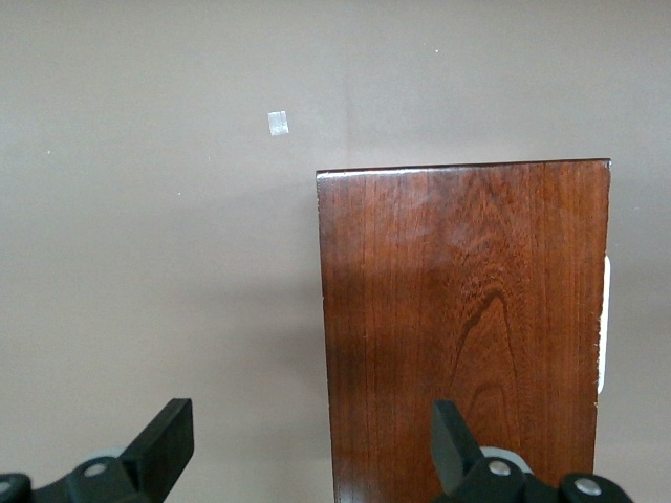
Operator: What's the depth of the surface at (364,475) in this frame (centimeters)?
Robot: It's about 39.2 cm away.
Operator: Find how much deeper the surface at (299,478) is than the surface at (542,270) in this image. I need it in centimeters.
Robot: by 26.2 cm
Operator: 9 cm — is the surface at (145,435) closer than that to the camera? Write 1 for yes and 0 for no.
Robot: 0
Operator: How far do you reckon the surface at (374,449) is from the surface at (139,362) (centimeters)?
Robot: Around 38.6 cm, point to point.
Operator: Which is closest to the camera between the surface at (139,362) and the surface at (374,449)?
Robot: the surface at (374,449)
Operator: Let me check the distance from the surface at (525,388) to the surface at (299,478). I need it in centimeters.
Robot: I get 40.5 cm.
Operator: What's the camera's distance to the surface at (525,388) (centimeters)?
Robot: I'd say 37.8 cm.
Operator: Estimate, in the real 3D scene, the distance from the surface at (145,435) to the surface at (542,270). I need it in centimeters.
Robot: Around 34.1 cm, point to point.
